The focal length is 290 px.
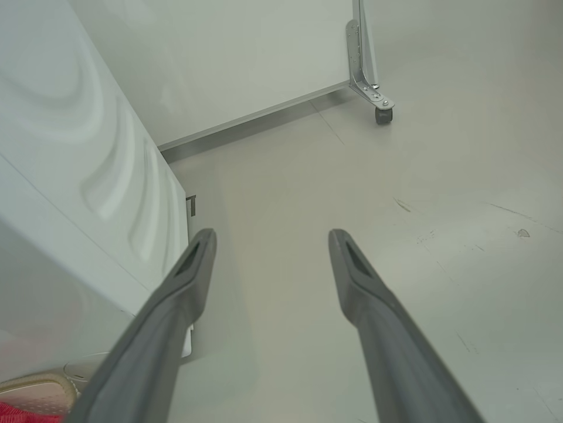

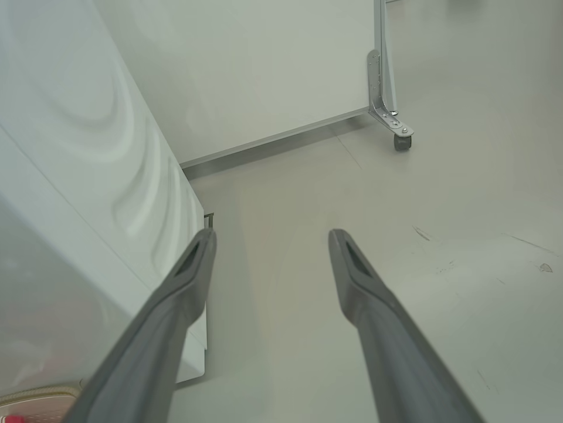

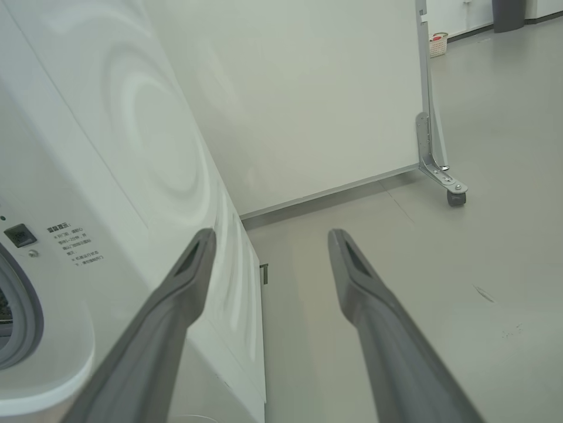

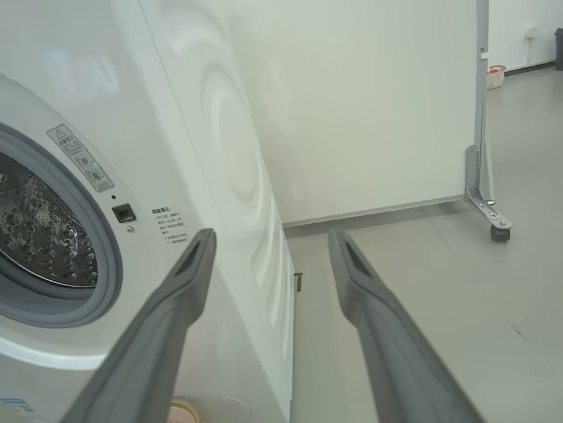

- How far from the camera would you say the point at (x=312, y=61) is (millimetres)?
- 798mm from the camera.
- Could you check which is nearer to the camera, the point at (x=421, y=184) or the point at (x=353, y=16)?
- I'd say the point at (x=353, y=16).
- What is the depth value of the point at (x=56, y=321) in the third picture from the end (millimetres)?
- About 283mm from the camera.
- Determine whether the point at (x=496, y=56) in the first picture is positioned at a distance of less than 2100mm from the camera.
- Yes.
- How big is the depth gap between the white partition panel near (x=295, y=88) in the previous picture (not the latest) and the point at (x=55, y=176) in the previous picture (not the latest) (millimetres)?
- Roughly 584mm.
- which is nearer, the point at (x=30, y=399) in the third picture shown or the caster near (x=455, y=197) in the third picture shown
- Closer: the point at (x=30, y=399) in the third picture shown
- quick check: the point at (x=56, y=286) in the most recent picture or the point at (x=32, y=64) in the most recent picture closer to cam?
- That would be the point at (x=32, y=64) in the most recent picture.
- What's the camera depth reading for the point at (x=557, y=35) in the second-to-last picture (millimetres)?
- Around 2080mm.
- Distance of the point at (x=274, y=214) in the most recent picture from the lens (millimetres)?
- Somewhere near 750mm.
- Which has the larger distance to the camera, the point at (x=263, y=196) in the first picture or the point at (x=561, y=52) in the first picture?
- The point at (x=561, y=52) in the first picture is further away.
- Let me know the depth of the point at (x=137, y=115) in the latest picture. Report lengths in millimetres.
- 267mm.
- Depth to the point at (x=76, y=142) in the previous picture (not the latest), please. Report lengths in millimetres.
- Maybe 238mm.
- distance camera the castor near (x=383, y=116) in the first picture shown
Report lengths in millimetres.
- Maybe 815mm.
